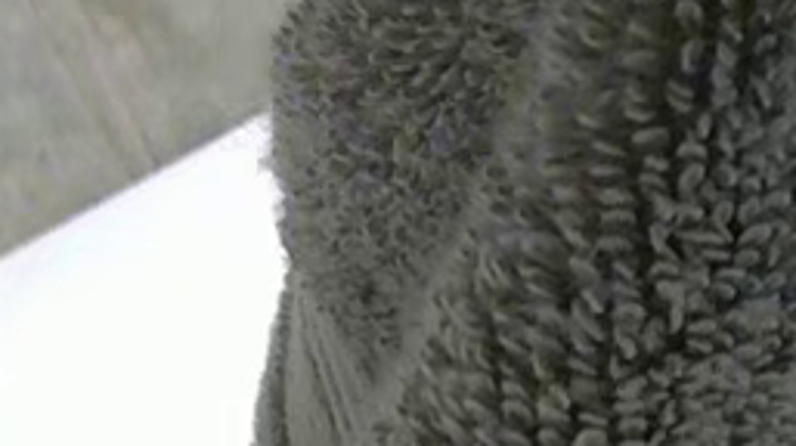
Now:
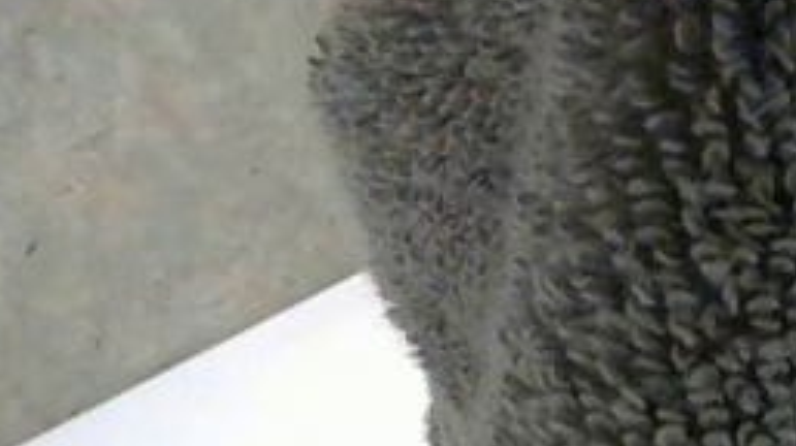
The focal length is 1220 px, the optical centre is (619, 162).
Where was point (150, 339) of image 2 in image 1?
out of view
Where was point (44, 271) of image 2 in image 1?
out of view
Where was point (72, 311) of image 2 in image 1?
out of view
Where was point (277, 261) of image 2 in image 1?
out of view
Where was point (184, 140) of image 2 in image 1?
out of view
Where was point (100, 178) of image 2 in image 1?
out of view
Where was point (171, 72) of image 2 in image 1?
out of view
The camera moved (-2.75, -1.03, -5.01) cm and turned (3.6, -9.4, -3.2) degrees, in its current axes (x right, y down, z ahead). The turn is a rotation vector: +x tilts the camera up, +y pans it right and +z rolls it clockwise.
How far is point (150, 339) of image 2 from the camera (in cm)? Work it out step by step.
Match in image 1: out of view, so can't triangulate
Depth by eye ≈ 71.8 cm
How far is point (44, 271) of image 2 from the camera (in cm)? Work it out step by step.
Match in image 1: out of view, so can't triangulate
Depth by eye ≈ 68.6 cm
